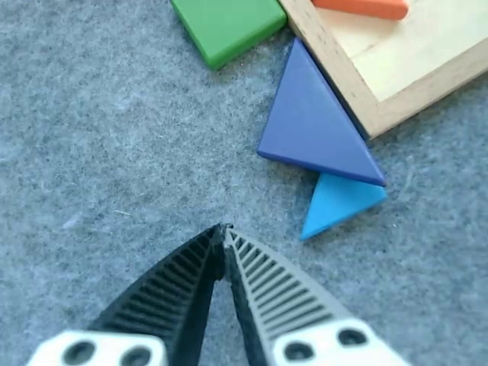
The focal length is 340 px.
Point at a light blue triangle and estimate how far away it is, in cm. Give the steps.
Position in the image: (339, 197)
Edge pixels: (322, 173), (345, 219)
Span in the image = √((345 − 322)² + (219 − 173)²) = 51 px
True span ≈ 1.8 cm
Distance from the camera = focal length × true span / span in the image = 340 × 1.8 / 51 = 12.0 cm
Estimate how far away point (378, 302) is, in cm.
12.5
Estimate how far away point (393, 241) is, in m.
0.126
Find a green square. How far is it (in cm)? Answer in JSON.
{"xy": [224, 28], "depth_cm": 13.4}
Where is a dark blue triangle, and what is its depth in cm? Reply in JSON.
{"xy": [310, 133], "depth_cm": 12.1}
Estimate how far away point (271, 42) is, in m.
0.140
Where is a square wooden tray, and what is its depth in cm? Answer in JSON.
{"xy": [390, 68], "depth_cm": 12.9}
